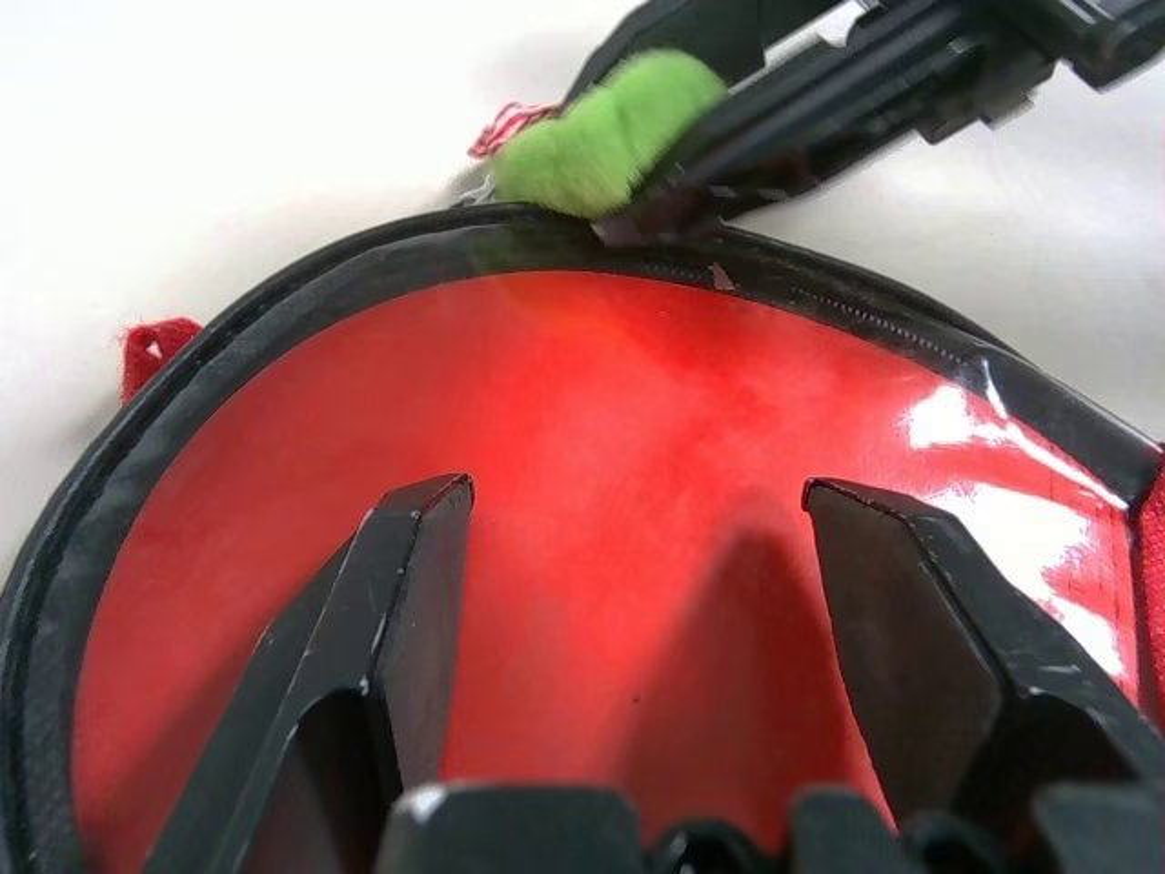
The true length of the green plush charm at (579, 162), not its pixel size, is 4 centimeters.
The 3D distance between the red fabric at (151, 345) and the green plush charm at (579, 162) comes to 8 centimeters.
